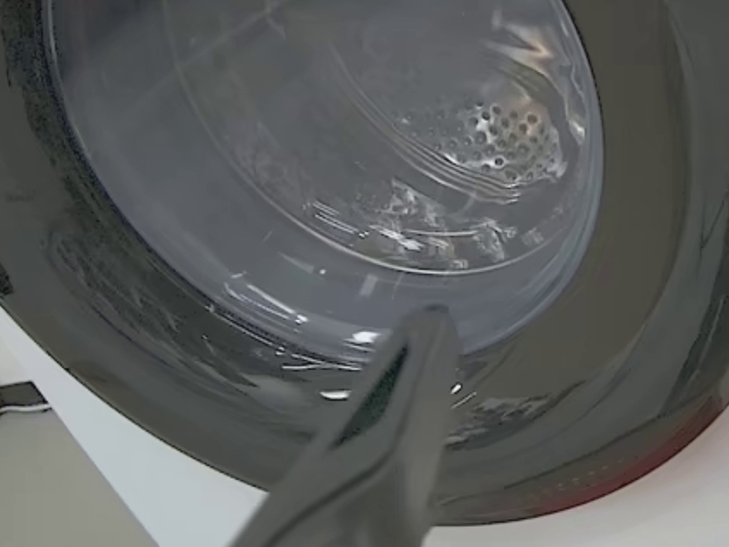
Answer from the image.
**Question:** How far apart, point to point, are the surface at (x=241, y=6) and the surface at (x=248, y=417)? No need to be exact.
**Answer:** approx. 23 cm

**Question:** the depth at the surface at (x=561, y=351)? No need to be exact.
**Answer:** approx. 42 cm

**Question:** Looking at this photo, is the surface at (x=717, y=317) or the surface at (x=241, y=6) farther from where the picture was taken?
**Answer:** the surface at (x=241, y=6)

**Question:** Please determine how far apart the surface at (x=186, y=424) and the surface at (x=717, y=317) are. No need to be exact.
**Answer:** approx. 33 cm

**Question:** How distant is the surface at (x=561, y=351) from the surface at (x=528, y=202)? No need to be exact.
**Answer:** approx. 8 cm

